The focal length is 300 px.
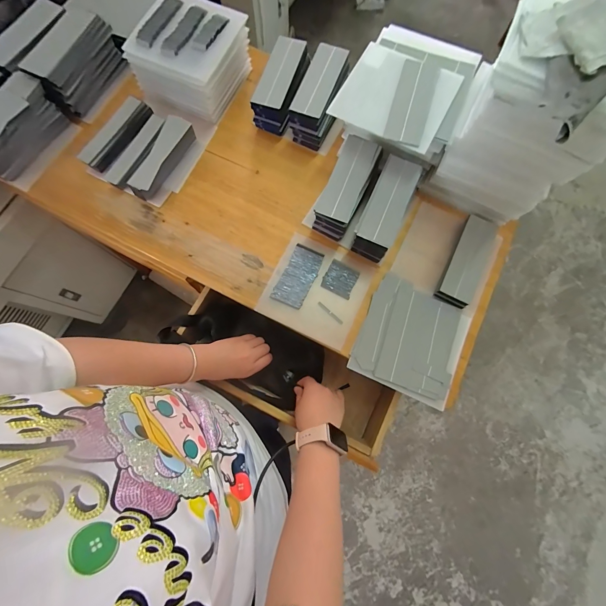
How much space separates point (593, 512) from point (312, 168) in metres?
1.616

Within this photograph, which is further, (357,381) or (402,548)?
(402,548)

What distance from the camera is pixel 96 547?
6.37 inches

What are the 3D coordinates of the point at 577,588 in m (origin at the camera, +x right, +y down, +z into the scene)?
(0.951, 0.990, 1.031)

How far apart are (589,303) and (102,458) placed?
183.6 cm

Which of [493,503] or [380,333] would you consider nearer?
[380,333]

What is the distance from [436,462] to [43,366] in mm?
1276

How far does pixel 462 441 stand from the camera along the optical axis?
1.162m

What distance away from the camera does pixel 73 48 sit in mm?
505

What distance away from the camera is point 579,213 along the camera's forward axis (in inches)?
56.03

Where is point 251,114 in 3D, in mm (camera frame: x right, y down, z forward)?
(-100, -366, 577)

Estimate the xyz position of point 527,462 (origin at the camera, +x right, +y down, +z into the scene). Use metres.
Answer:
(0.877, 0.626, 1.164)

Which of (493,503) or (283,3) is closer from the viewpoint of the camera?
(493,503)

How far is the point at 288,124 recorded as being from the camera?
1.780 feet

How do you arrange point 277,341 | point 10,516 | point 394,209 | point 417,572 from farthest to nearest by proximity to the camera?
point 417,572 > point 277,341 > point 394,209 > point 10,516

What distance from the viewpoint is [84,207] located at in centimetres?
52.7

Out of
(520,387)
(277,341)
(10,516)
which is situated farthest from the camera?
(520,387)

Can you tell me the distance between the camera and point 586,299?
1353mm

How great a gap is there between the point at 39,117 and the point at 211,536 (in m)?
0.700

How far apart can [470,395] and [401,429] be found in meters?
0.324

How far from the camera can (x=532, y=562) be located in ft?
3.483

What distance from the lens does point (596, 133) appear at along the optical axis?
34.4 centimetres

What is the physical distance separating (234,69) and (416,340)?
0.586 m
